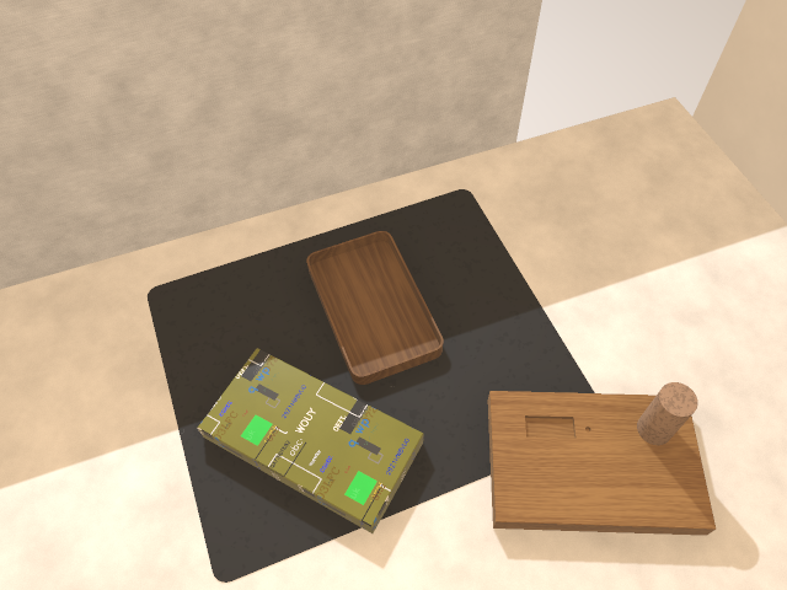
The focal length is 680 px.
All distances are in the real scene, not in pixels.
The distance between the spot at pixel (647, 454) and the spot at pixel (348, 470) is 0.252m.
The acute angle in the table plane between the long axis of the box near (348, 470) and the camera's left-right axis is 29°.
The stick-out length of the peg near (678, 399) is 0.062m.
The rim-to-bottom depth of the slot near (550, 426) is 0.005m.
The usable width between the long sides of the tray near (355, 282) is 0.088m.
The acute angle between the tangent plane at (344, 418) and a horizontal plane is 0°.
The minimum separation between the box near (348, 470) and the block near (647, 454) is 0.059m.
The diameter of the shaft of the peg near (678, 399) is 0.029m.
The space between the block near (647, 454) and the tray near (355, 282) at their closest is 0.062m.
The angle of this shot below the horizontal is 57°.
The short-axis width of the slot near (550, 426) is 0.020m.
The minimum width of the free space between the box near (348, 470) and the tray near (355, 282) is 0.022m.
